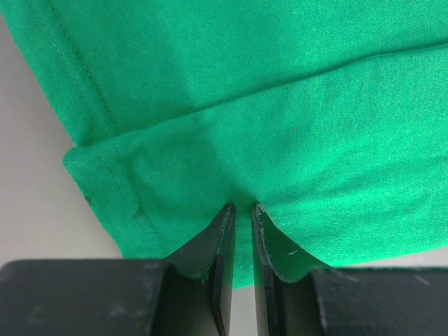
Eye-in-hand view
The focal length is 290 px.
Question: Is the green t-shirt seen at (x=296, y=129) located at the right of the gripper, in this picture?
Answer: Yes.

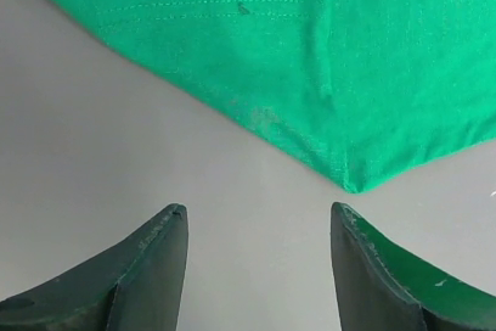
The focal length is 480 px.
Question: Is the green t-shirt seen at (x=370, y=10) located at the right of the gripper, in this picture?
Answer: Yes.

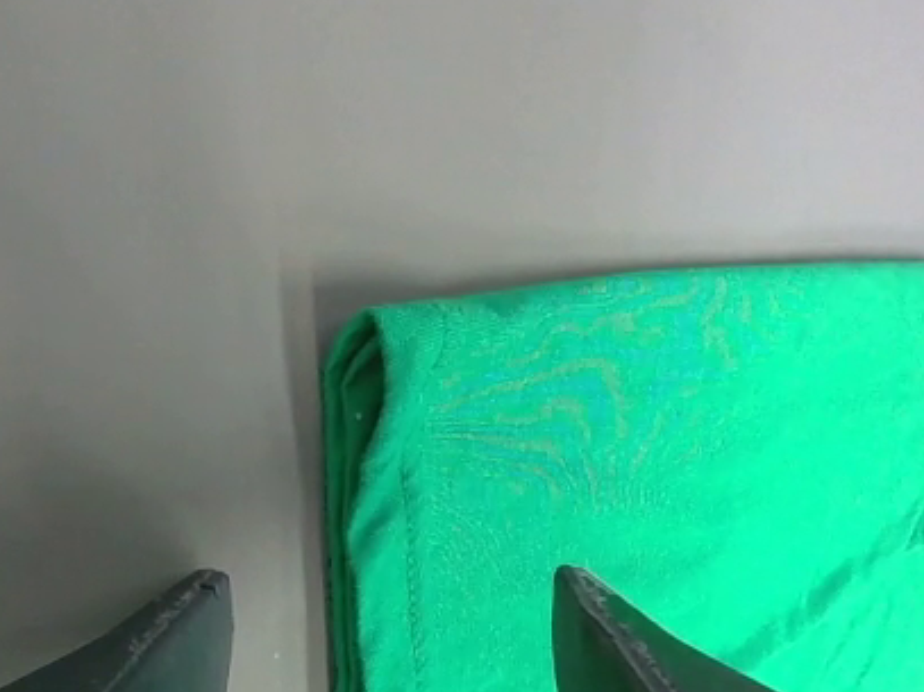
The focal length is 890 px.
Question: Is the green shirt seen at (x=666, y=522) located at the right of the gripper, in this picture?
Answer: Yes.

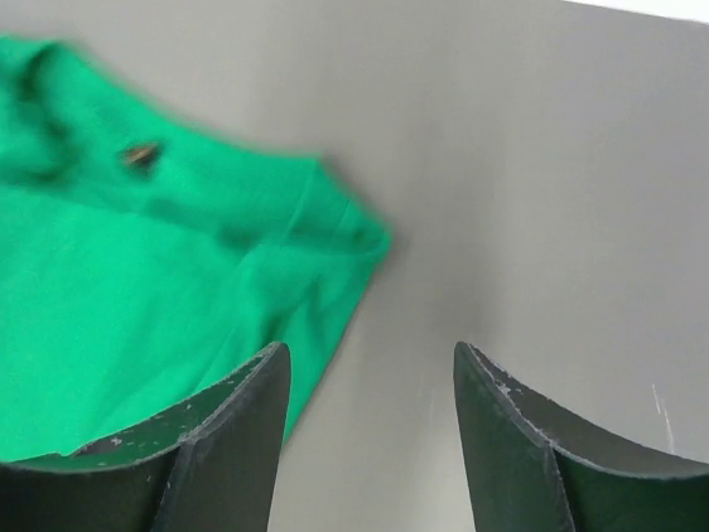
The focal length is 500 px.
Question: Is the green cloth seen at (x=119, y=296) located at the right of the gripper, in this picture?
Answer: No.

